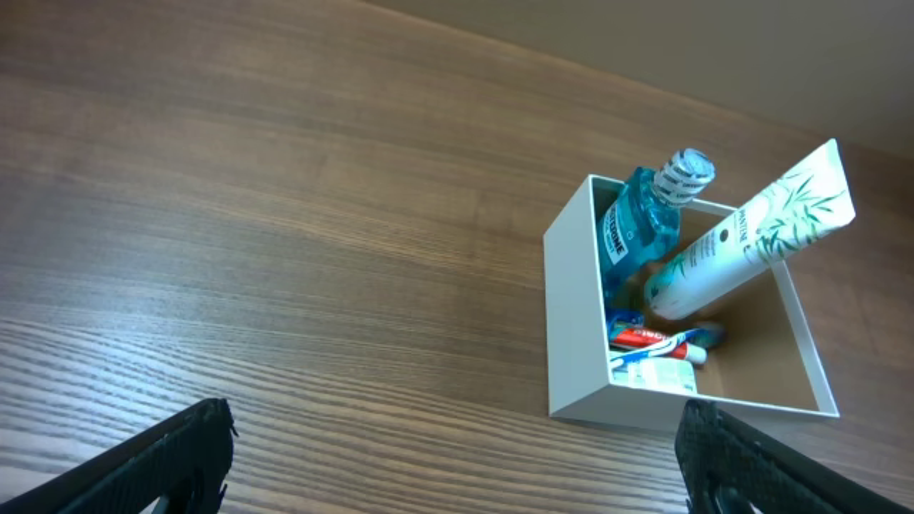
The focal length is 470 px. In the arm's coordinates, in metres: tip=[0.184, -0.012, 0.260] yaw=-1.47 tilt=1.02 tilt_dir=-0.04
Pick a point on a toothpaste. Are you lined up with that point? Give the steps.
Toothpaste: pixel (801, 207)
Where the gripper would land if lowered straight down: (364, 503)
Gap right in the picture ≈ 0.250 m
Gap up in the picture ≈ 0.165 m
Picture right, in the arm's axes = (cos(yaw), sin(yaw)) = (cos(-1.47), sin(-1.47)) = (0.101, -0.995)
Picture up, in the arm's axes = (-sin(yaw), cos(yaw)) = (0.995, 0.101)
Move = gap right × picture right + gap up × picture up = 0.250 × (0.101, -0.995) + 0.165 × (0.995, 0.101) = (0.189, -0.232) m
New position = tip + move = (0.184, -0.012) + (0.189, -0.232) = (0.373, -0.244) m
Length of the move = √(0.189² + (-0.232)²) = 0.299 m
Lined up (within 0.02 m)? 0.299 ≥ 0.02, so no
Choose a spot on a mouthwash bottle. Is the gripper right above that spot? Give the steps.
Mouthwash bottle: pixel (639, 222)
Where the gripper would land if lowered straight down: (364, 503)
Gap right in the picture ≈ 0.181 m
Gap up in the picture ≈ 0.191 m
Picture right, in the arm's axes = (cos(yaw), sin(yaw)) = (cos(-1.47), sin(-1.47)) = (0.101, -0.995)
Picture up, in the arm's axes = (-sin(yaw), cos(yaw)) = (0.995, 0.101)
Move = gap right × picture right + gap up × picture up = 0.181 × (0.101, -0.995) + 0.191 × (0.995, 0.101) = (0.208, -0.161) m
New position = tip + move = (0.184, -0.012) + (0.208, -0.161) = (0.392, -0.173) m
Length of the move = √(0.208² + (-0.161)²) = 0.263 m
Lined up (within 0.02 m)? 0.263 ≥ 0.02, so no
